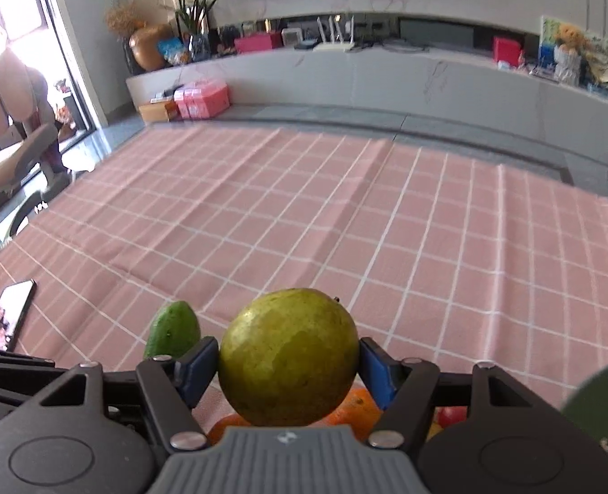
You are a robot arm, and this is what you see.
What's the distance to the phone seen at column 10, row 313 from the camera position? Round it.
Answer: 30 cm from the camera.
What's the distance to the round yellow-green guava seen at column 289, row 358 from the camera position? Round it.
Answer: 11 cm from the camera.
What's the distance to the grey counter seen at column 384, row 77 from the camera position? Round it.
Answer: 142 cm from the camera.
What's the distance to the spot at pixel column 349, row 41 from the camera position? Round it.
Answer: 152 cm from the camera.
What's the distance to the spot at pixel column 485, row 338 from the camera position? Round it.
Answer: 23 cm from the camera.
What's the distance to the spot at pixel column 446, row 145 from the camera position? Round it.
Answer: 126 cm from the camera.
